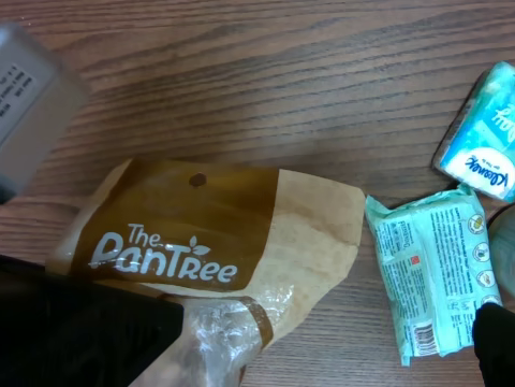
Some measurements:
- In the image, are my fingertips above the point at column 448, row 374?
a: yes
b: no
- a
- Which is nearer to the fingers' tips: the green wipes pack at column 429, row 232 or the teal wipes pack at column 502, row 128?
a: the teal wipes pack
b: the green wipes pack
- b
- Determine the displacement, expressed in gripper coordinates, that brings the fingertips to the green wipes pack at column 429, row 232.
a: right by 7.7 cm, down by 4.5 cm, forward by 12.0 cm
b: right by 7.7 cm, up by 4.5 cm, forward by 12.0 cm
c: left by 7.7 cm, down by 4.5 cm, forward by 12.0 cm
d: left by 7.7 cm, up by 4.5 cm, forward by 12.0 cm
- a
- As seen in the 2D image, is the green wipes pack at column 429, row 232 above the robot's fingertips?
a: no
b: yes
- b
